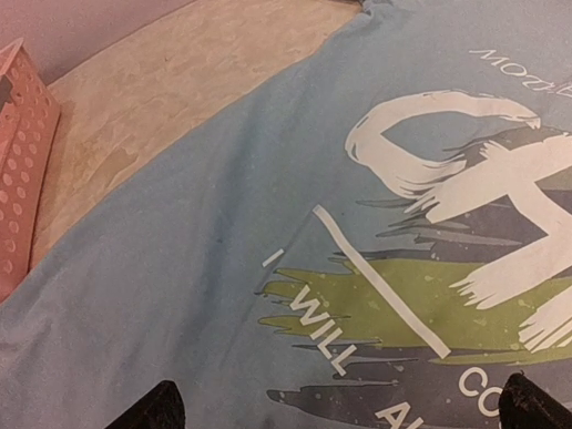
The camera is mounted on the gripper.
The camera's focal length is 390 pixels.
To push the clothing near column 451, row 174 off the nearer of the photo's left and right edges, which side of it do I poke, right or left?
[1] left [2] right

[1]

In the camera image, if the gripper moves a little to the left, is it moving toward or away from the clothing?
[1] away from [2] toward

[1]

